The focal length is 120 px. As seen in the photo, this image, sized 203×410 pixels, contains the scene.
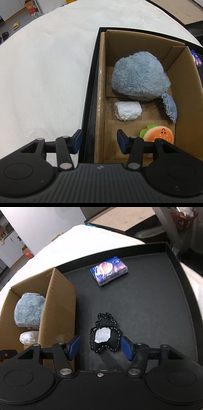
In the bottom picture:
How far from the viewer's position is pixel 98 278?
0.23 m

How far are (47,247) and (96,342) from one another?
1.953ft

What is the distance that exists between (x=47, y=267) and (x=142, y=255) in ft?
1.10

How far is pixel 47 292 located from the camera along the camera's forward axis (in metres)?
0.15

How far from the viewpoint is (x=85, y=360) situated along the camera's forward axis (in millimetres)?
187

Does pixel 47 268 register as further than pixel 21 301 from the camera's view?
Yes

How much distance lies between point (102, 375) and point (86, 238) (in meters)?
0.47

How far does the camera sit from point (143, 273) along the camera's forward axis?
0.23 meters

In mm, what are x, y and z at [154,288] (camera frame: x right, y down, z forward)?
(104, -40, 208)

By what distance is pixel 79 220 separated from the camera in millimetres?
1195

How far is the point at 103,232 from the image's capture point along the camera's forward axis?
0.38 meters

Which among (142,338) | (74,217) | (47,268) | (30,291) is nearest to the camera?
(142,338)

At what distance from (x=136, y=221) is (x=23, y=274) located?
59.1 centimetres

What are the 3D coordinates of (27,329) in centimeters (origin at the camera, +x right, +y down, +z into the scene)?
(-18.2, 5.0, 24.2)

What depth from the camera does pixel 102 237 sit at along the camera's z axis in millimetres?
362

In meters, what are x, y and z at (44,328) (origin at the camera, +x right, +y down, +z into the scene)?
(-0.071, 0.025, 0.132)

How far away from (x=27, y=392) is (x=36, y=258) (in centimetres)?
64.2

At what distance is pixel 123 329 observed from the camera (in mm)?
193

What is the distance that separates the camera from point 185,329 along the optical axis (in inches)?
6.17

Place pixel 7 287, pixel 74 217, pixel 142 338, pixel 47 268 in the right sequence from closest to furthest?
pixel 142 338, pixel 47 268, pixel 7 287, pixel 74 217

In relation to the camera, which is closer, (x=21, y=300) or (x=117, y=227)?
(x=21, y=300)

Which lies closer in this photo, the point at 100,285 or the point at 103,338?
the point at 103,338

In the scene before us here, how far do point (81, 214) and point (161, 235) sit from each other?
52.04 inches
